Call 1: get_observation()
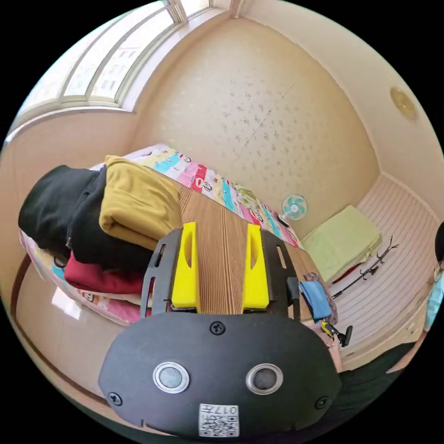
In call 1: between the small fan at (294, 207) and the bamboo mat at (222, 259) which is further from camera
small fan
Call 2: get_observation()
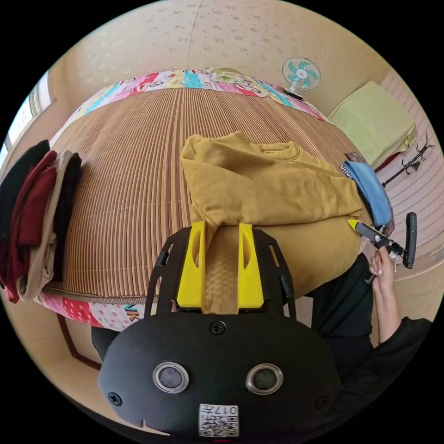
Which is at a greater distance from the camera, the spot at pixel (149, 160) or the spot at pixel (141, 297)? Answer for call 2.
spot at pixel (149, 160)
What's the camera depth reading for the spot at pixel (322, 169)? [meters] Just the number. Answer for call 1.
1.5
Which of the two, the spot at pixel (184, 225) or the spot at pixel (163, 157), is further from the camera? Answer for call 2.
spot at pixel (163, 157)
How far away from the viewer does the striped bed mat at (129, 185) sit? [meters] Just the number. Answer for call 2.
0.2
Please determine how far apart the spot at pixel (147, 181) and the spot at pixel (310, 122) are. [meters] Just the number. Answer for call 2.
0.8
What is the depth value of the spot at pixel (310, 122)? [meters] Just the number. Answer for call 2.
0.5
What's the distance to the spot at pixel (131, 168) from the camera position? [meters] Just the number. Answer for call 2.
0.2
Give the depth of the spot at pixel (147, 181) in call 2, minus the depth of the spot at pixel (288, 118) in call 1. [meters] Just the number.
-0.9
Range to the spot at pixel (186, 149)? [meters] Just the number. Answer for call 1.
1.4
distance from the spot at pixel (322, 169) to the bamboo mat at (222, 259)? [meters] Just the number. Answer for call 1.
1.9
